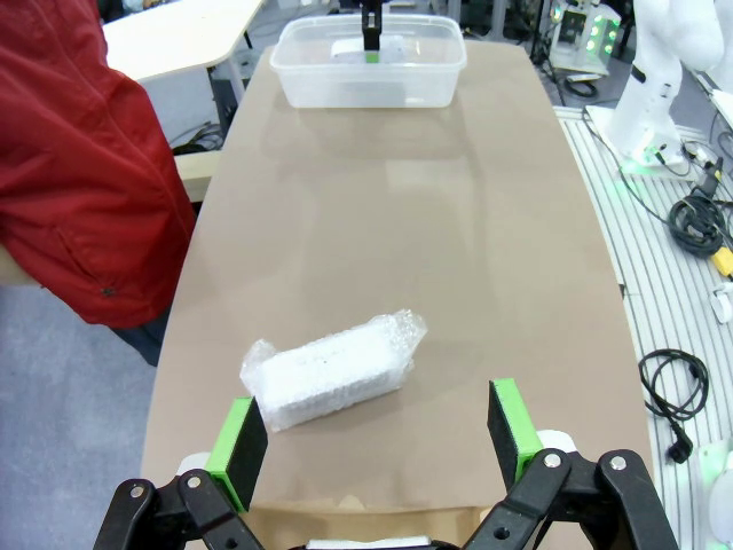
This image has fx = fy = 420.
which of the wrapped clock @ column 333, row 369 and the point at column 309, row 265 does the camera see from farther away
[1] the point at column 309, row 265
[2] the wrapped clock @ column 333, row 369
[1]

i need the depth for the point at column 506, row 182
[1] 59.6 centimetres
[2] 95.1 centimetres
[1]

From this vantage point, how far off is the point at column 617, row 288?
[1] 49.8 centimetres
[2] 18.2 centimetres
[3] 30.1 centimetres
[1]

Which is the more distant of the point at column 433, row 99 and the point at column 100, row 50?
[1] the point at column 100, row 50
[2] the point at column 433, row 99
[2]

